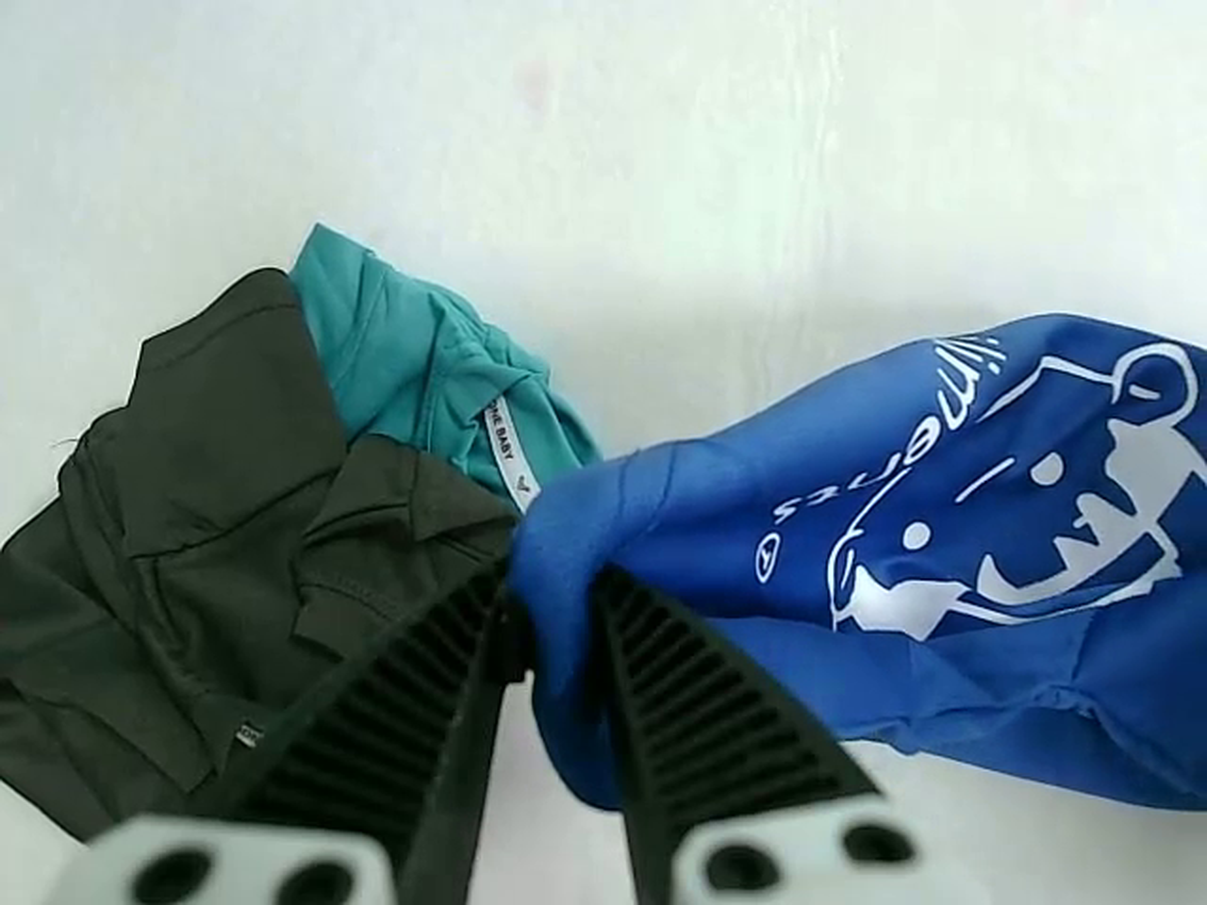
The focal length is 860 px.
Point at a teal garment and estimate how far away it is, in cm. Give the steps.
Pixel: (417, 368)
Edge pixels: (405, 441), (472, 310)
Span in the image = sqrt((472 - 405)^2 + (441 - 310)^2) = 147 px
Actual span: about 5.1 cm
Depth = focal length * actual span / span in the image = 860 * 5.1 / 147 = 29.8 cm
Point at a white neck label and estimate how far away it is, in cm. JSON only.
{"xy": [504, 442], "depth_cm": 28.6}
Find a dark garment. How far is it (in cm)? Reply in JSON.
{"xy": [219, 551], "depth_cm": 27.9}
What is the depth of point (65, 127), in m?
0.353
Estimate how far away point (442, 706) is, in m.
0.098
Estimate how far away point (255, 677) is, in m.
0.262
